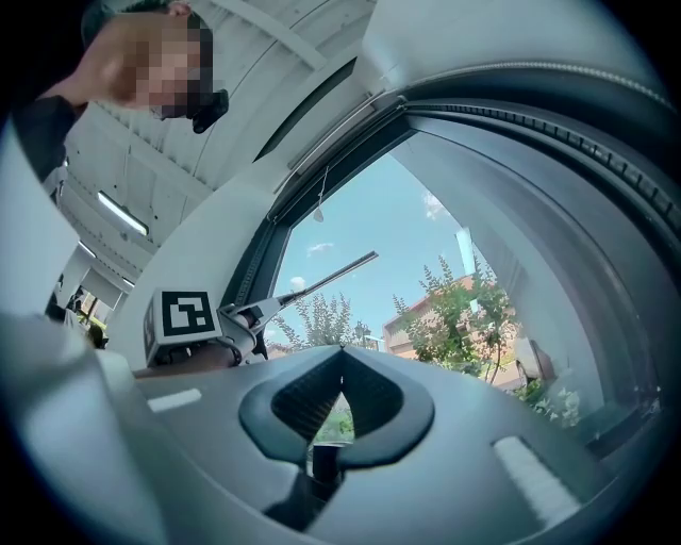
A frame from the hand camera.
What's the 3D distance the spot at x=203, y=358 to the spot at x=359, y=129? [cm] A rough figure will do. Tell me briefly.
63 centimeters

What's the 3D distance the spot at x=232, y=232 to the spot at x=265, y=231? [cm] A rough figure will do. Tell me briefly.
13 centimeters

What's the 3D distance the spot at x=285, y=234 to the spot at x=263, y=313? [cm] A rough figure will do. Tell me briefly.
53 centimeters

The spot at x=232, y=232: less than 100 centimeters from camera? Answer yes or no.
Yes

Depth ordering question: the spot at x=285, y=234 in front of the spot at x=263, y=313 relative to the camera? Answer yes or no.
No

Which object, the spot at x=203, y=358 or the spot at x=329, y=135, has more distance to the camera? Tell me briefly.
That would be the spot at x=329, y=135.

